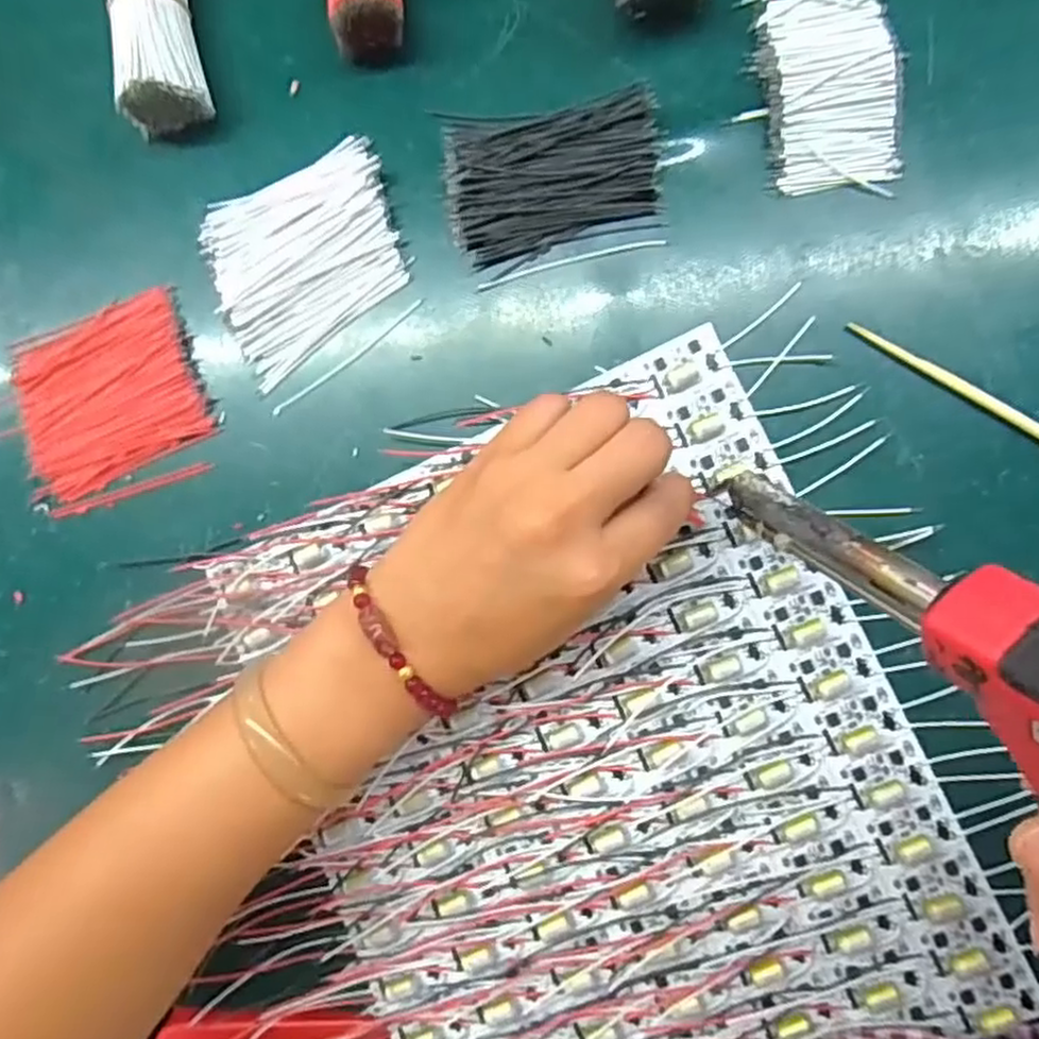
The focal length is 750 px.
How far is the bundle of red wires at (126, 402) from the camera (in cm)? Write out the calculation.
Edges: (22, 435), (198, 372)
Actual span: about 8.6 cm
Span in the image = sqrt((198 - 22)^2 + (435 - 372)^2) = 187 px
Distance from the camera = focal length * actual span / span in the image = 750 * 8.6 / 187 = 34.5 cm
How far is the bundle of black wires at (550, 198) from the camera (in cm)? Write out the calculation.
Edges: (444, 191), (659, 159)
Actual span: about 9.1 cm
Span in the image = sqrt((659 - 444)^2 + (191 - 159)^2) = 217 px
Distance from the camera = focal length * actual span / span in the image = 750 * 9.1 / 217 = 31.5 cm
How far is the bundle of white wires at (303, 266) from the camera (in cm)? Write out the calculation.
Edges: (218, 310), (395, 224)
Actual span: about 8.7 cm
Span in the image = sqrt((395 - 218)^2 + (310 - 224)^2) = 197 px
Distance from the camera = focal length * actual span / span in the image = 750 * 8.7 / 197 = 33.1 cm
